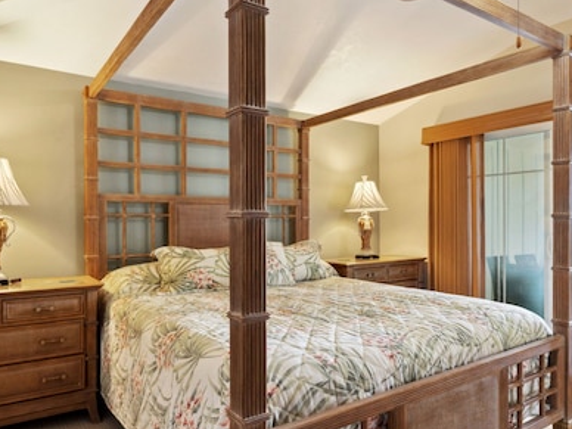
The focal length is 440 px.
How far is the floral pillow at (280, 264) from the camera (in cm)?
317.3
